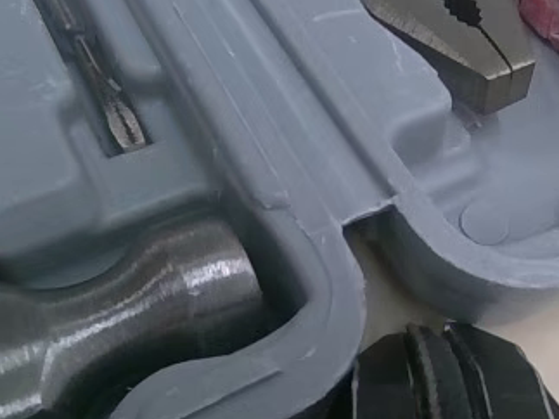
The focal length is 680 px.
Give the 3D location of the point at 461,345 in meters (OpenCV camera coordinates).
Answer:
(0.023, 0.018, 0.085)

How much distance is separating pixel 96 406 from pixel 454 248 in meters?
0.05

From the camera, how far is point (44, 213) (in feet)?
0.32

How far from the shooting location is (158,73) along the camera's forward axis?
0.366 feet

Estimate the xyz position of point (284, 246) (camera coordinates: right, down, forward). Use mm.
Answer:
(1, 5, 86)

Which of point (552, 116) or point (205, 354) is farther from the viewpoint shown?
point (552, 116)

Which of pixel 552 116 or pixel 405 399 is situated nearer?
pixel 405 399

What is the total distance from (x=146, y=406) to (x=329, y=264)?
0.03m

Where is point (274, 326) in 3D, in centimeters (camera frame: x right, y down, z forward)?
(-0.1, 1.5, 8.9)

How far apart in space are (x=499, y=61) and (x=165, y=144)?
5.5cm

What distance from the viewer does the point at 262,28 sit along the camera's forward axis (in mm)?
116

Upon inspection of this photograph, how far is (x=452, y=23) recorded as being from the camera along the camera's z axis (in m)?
0.12

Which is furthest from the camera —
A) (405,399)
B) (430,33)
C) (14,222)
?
(430,33)

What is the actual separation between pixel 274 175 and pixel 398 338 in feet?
0.09

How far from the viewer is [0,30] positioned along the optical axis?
4.42 inches

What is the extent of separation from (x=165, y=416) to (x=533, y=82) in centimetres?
8.6

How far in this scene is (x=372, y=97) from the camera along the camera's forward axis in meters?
0.11

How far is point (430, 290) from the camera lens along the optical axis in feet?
0.31

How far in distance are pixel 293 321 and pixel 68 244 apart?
1.47 inches

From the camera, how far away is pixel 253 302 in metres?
0.09

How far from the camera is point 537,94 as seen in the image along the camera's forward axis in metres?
0.12

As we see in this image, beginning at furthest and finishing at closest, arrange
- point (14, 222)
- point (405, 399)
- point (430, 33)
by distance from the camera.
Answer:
point (430, 33) > point (14, 222) > point (405, 399)
